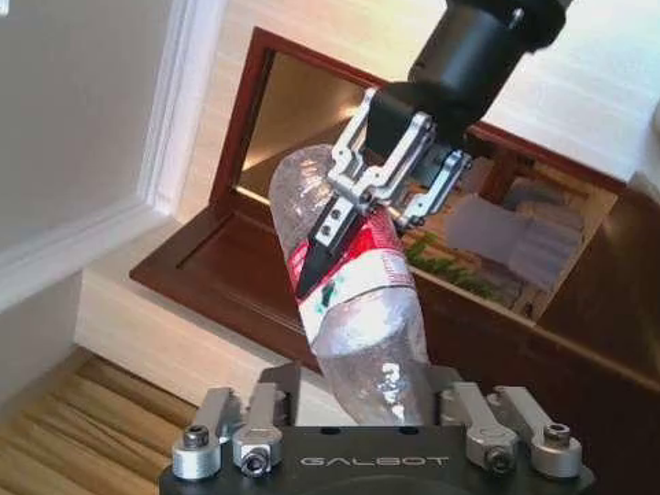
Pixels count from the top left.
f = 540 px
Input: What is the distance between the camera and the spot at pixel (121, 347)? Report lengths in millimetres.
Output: It's 1883 mm away.
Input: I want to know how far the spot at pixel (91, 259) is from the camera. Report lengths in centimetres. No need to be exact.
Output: 175 cm or so.
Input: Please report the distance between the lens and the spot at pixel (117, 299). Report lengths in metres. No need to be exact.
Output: It's about 1.77 m away.
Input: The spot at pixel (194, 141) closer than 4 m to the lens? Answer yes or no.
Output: yes
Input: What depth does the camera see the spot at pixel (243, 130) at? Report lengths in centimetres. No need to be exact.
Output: Estimated at 190 cm.
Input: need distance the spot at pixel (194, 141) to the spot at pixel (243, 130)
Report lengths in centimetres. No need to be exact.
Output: Just about 20 cm.
